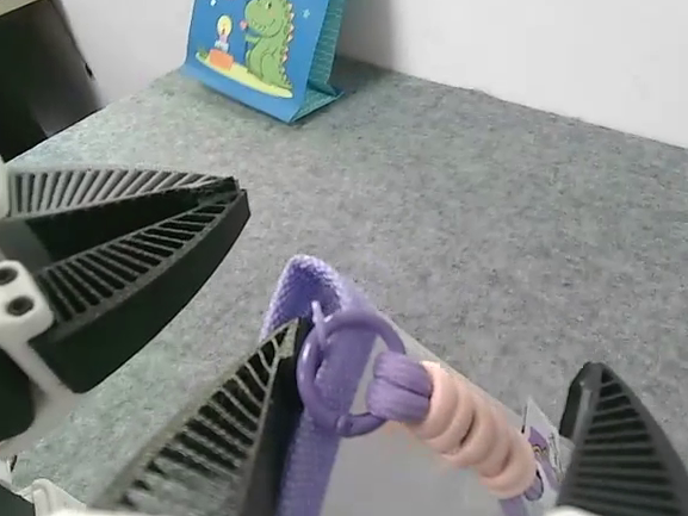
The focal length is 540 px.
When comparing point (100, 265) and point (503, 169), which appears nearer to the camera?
point (100, 265)

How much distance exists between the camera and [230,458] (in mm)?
89

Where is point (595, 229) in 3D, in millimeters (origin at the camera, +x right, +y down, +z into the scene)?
(210, -24, 451)

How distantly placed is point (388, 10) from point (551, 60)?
20.2 centimetres

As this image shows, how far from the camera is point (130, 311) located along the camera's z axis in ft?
0.438

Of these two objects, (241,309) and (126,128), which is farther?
(126,128)

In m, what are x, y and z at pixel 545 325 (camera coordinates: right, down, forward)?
(0.149, 0.050, 0.401)

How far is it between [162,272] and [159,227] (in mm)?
19

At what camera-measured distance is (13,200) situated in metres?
0.147

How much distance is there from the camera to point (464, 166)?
51.8cm

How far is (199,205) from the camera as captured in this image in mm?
164

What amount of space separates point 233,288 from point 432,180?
214mm

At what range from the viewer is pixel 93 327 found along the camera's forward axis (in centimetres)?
12.7

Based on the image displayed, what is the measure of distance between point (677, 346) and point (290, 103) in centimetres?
43.8

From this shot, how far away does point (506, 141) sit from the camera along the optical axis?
0.531 metres

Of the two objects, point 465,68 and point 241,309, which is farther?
point 465,68

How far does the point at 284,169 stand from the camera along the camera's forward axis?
55.6 cm

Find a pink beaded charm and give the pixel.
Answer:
(473, 426)
